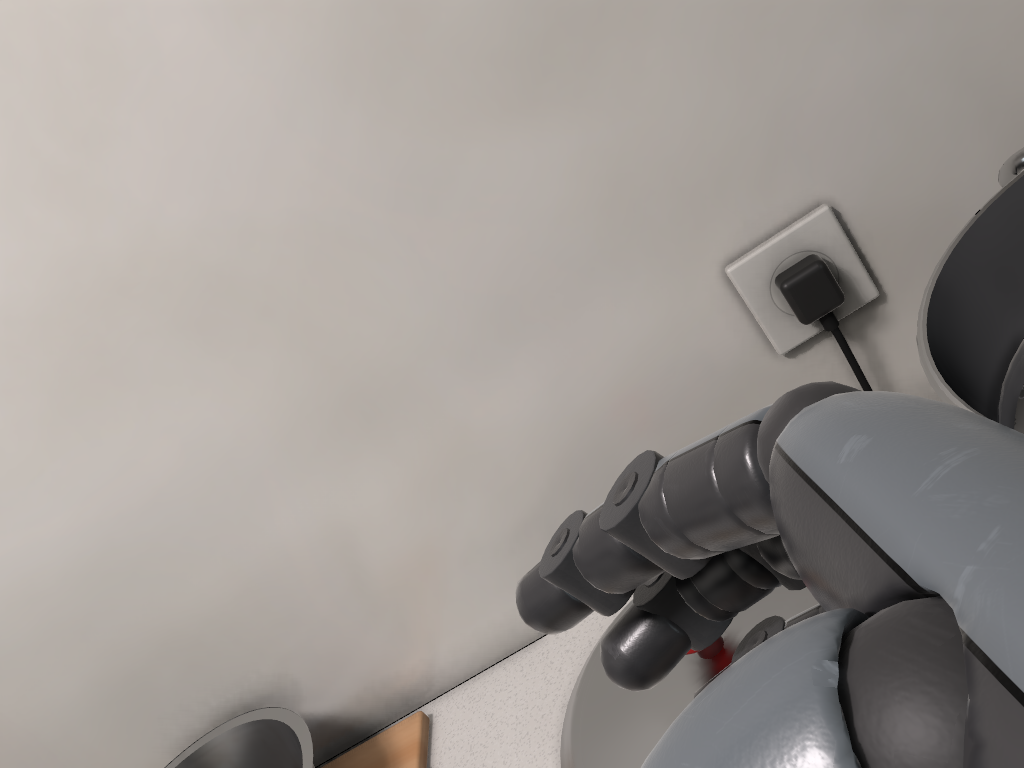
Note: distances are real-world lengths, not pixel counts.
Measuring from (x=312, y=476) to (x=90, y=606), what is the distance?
0.762 feet

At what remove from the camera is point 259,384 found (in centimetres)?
73.5

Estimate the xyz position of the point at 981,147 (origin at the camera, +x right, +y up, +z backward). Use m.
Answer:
(0.326, 0.164, -0.675)

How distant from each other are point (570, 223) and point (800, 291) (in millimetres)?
168

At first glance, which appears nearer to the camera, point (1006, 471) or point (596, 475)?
point (1006, 471)

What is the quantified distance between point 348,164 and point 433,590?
364 mm

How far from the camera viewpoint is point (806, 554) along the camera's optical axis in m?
0.109

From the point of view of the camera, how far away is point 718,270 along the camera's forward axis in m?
0.707

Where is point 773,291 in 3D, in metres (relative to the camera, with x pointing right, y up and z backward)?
(0.190, 0.067, -0.705)

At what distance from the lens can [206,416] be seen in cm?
74.5

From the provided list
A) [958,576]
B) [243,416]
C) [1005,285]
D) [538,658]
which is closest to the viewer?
[958,576]

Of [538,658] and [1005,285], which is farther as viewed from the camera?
[538,658]

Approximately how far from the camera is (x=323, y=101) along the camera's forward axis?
0.648 m

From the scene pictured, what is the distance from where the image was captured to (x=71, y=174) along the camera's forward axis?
663 millimetres

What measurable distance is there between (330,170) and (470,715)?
1.525 ft

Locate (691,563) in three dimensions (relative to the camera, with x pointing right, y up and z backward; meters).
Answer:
(0.032, -0.032, -0.171)

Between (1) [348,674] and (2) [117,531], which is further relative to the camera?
(1) [348,674]

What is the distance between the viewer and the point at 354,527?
79.3 cm

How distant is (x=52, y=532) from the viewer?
78.6 centimetres

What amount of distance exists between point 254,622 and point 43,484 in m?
0.205

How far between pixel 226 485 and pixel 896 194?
0.550m

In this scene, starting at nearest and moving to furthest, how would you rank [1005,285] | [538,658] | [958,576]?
[958,576] → [1005,285] → [538,658]

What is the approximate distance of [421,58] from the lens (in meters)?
0.638
